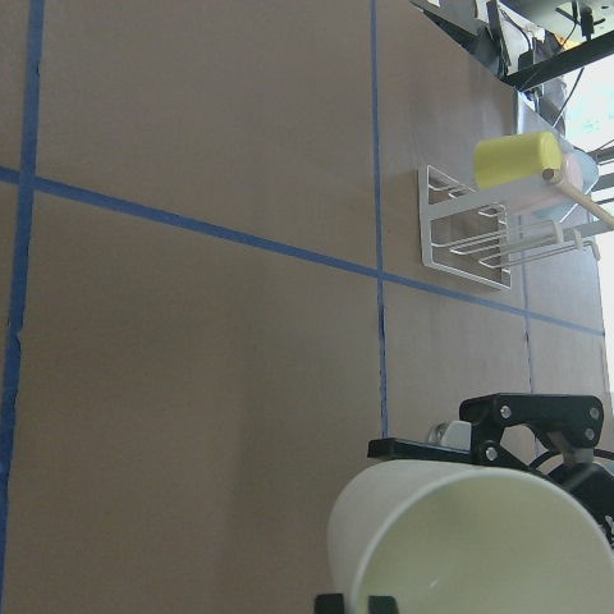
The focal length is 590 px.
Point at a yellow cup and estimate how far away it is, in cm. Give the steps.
Pixel: (516, 156)
Edge pixels: (474, 167), (558, 144)
Apparent span = sqrt((558 - 474)^2 + (167 - 144)^2) = 87 px
Real span: about 9.7 cm
Depth = focal length * real span / apparent span = 590 * 9.7 / 87 = 65.8 cm
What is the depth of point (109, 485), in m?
0.41
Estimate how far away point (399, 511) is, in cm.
20.4
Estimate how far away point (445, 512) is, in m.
0.24
